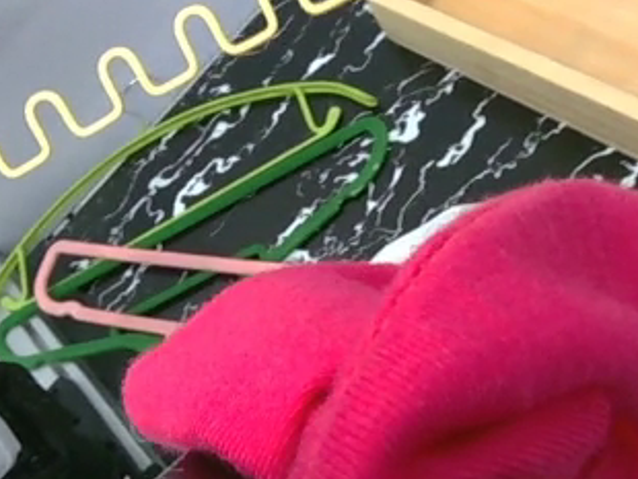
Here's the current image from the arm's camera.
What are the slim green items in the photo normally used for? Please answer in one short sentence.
They are normally used for hanging clothes.
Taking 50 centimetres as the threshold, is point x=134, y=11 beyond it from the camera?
Yes
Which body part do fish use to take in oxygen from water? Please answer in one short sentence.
Fish use their gills to take in oxygen from water.
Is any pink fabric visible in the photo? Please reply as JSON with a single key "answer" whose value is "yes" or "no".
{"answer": "yes"}
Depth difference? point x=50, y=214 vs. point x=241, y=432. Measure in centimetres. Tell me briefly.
by 71.0 centimetres
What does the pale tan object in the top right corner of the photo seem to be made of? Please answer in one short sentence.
It seems to be made of wood.
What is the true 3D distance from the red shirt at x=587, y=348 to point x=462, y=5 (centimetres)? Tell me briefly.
Roughly 63.8 centimetres in a straight line.
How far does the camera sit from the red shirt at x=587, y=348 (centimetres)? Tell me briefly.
About 9.2 centimetres.
